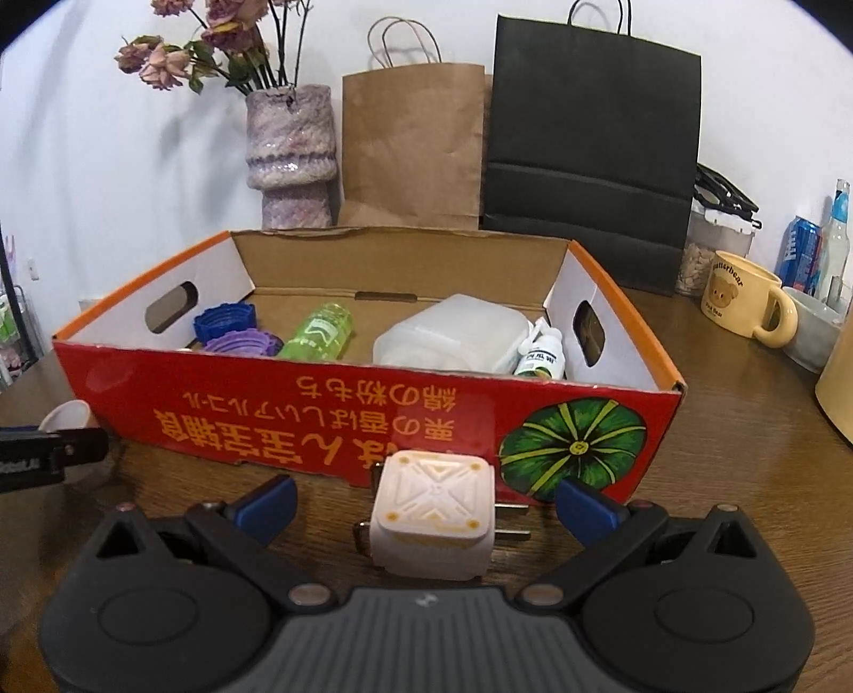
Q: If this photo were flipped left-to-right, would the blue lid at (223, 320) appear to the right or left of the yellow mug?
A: right
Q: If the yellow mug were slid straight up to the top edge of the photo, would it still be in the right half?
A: yes
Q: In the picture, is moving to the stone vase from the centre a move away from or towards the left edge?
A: towards
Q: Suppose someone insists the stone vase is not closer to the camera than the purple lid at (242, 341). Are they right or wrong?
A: right
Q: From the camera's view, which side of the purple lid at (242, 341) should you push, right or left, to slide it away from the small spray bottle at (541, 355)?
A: right
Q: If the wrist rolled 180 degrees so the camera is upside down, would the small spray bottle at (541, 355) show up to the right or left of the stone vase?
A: left
